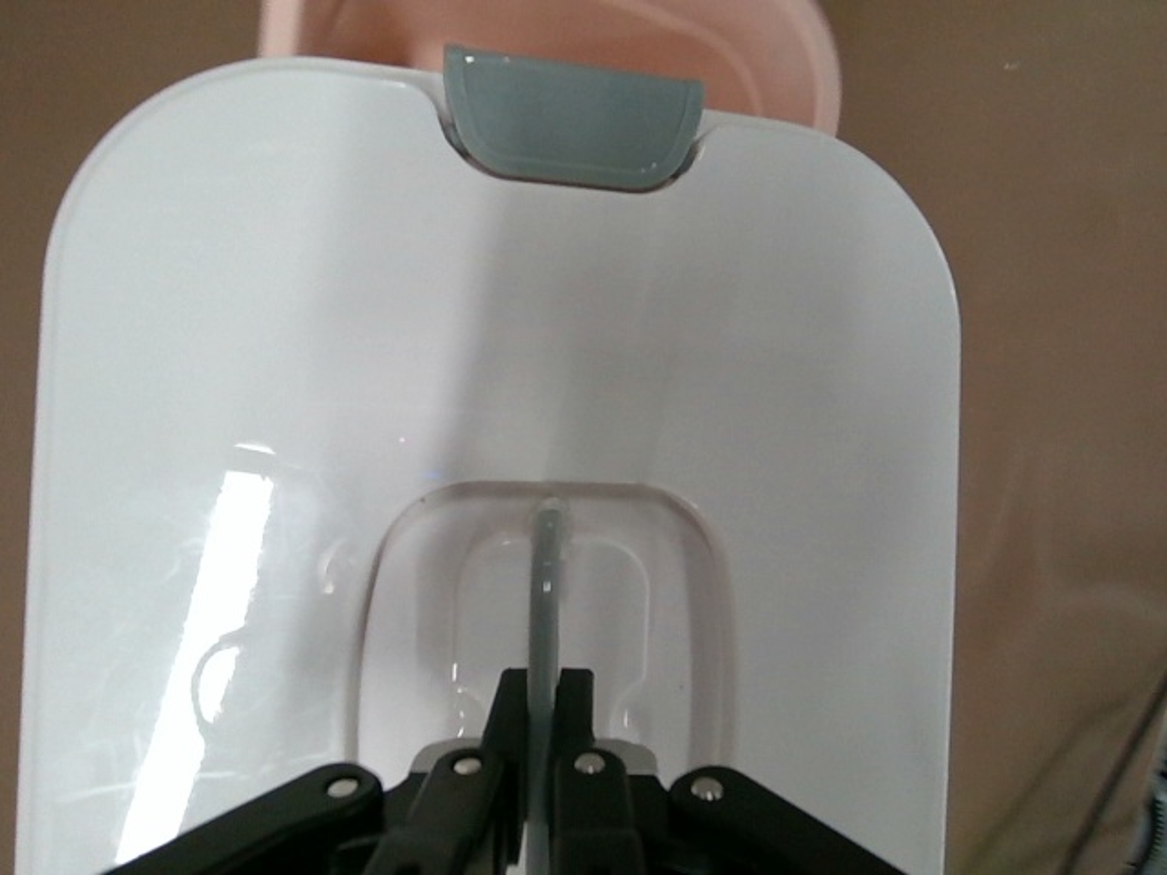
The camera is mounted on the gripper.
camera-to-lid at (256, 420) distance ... 16 cm
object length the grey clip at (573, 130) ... 6 cm
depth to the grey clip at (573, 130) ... 16 cm
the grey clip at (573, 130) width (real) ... 3 cm
